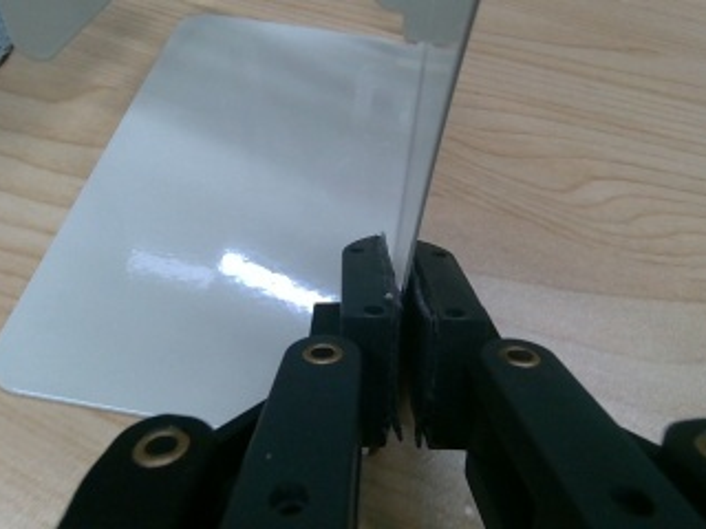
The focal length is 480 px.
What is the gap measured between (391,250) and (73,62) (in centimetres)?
12.9

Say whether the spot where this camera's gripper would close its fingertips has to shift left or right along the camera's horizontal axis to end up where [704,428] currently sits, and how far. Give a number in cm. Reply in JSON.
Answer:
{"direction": "right", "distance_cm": 3.4}

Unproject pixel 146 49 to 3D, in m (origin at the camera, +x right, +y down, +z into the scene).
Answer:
(-0.070, -0.073, 0.162)

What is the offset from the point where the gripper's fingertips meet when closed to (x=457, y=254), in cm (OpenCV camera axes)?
(1.8, -1.1, 1.1)

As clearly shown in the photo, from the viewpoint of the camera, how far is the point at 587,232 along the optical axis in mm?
129

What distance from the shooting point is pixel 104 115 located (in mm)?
145

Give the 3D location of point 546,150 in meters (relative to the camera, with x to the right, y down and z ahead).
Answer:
(0.058, -0.034, 0.144)

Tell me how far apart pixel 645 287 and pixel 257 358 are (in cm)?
9.7

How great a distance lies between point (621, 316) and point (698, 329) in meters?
0.019

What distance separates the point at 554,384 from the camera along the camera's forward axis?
6.4cm

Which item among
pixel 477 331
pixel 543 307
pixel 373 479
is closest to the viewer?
pixel 477 331

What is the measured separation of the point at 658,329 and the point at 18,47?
0.662 feet

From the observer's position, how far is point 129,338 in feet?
0.356

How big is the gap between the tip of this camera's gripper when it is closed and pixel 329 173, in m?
0.041

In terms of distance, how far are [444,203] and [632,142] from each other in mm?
67

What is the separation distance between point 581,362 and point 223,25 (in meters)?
0.157

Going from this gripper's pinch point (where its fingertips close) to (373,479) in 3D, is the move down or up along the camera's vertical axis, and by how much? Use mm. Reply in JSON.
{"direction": "down", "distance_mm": 35}

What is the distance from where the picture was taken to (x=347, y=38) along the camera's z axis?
0.166 meters

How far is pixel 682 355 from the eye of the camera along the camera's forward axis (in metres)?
0.111

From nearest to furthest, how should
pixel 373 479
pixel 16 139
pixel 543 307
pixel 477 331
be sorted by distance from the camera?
pixel 477 331, pixel 373 479, pixel 543 307, pixel 16 139

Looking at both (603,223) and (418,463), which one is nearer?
(418,463)

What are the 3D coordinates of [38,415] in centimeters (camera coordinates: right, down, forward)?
(-6.6, 3.2, 10.0)

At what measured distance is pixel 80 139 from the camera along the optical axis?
5.52 inches

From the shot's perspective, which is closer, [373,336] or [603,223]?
[373,336]

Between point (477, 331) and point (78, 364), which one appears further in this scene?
point (78, 364)

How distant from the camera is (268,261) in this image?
105mm

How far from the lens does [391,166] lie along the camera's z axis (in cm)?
12.9
